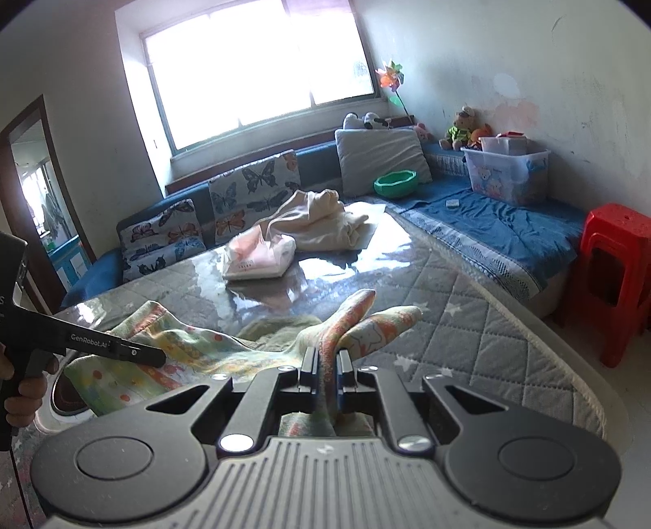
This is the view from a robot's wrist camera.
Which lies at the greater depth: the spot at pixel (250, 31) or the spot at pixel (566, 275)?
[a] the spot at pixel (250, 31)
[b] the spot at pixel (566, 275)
a
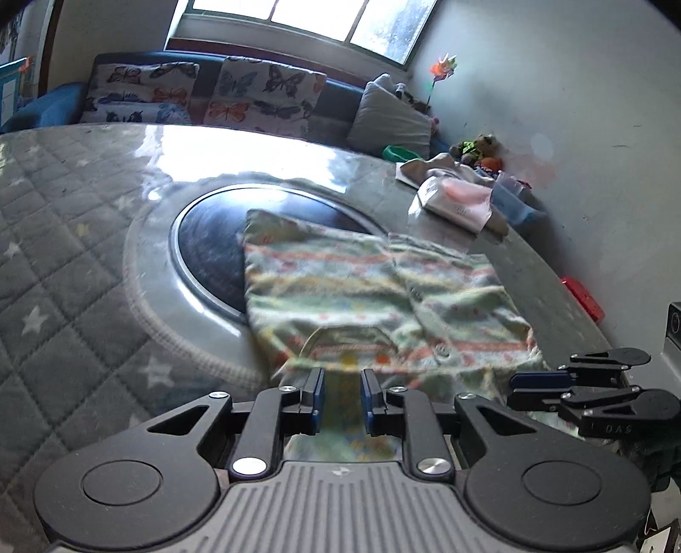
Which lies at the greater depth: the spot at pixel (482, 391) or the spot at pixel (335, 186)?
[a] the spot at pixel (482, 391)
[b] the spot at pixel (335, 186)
b
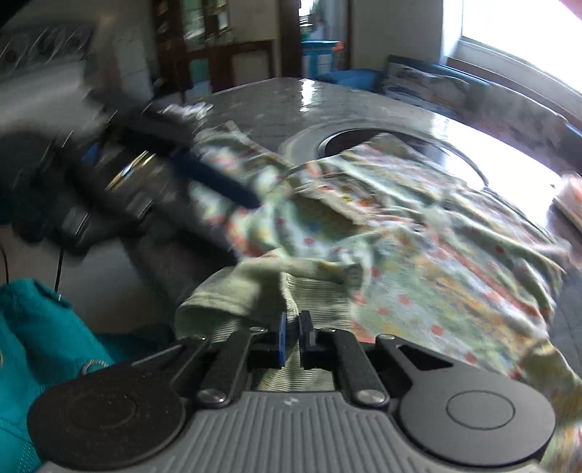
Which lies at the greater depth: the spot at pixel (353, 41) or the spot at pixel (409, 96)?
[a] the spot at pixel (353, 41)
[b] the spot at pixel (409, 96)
a
